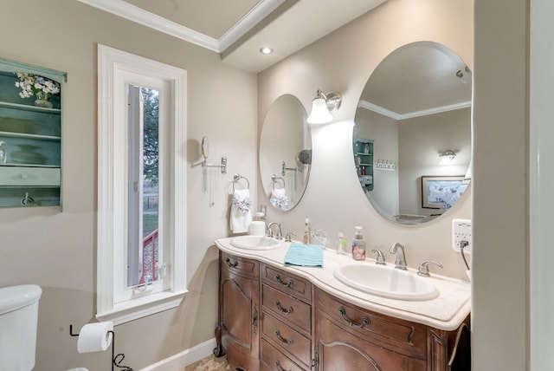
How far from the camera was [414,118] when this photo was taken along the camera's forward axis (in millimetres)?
1405

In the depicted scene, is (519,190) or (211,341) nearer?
(519,190)

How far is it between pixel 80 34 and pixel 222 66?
1.04 meters

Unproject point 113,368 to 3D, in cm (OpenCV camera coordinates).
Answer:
(-108, 121, 157)

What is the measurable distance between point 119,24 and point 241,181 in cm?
148

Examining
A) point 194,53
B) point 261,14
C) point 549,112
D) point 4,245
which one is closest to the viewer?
point 549,112

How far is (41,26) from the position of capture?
1421mm

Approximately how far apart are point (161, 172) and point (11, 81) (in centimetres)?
94

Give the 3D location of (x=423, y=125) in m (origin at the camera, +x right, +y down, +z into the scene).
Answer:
(0.84, -0.35, 1.37)

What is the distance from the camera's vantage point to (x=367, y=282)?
139 centimetres

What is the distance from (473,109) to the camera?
599 millimetres

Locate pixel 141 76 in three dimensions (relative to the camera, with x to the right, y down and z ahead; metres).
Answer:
(-1.04, -0.83, 1.83)

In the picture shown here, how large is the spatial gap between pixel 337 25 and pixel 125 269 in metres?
2.33

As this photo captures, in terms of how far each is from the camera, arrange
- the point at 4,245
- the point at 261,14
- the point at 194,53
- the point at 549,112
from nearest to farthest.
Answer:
the point at 549,112
the point at 4,245
the point at 261,14
the point at 194,53

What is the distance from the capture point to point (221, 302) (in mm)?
2041

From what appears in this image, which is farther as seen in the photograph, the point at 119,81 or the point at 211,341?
the point at 211,341

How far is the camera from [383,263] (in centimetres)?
143

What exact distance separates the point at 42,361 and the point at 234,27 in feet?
8.40

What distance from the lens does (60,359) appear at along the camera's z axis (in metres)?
1.44

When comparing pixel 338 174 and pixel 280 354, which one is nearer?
pixel 280 354

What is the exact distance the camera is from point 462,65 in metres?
1.19

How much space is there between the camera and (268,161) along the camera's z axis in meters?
2.33

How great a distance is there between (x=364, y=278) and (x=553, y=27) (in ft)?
4.15
